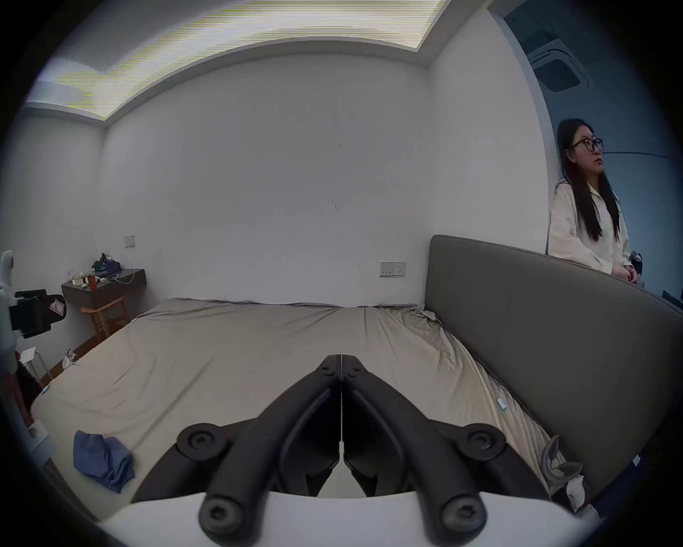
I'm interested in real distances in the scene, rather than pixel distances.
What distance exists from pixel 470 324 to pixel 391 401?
3.184 ft

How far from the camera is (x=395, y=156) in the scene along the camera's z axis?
112.9cm

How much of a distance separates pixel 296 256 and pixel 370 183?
25.65 inches

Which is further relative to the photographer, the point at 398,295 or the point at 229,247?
the point at 398,295

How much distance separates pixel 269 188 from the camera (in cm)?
113.6

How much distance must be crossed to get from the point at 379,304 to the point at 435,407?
0.882m

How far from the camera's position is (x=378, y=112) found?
1.043 meters

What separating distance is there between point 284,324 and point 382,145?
1.240 meters

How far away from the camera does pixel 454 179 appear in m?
1.002

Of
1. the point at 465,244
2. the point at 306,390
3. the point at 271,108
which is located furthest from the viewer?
the point at 271,108

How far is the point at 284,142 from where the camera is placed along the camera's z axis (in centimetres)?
106.6

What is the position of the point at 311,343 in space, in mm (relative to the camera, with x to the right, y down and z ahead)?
(-140, 326, 904)

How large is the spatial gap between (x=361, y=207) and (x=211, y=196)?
3.272 ft

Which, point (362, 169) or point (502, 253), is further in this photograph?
point (362, 169)

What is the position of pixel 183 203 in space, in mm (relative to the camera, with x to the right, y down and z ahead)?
(-1119, -503, 1097)

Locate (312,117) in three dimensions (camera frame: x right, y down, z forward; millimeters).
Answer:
(-186, -996, 1032)

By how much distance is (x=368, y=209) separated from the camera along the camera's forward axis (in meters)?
1.208

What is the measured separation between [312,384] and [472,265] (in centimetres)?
96.9

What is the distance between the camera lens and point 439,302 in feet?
3.720

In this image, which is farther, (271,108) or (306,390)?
(271,108)

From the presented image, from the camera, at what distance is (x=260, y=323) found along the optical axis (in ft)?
3.452

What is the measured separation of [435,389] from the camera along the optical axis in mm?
605

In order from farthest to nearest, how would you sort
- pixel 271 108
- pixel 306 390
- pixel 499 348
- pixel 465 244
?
pixel 271 108
pixel 465 244
pixel 499 348
pixel 306 390
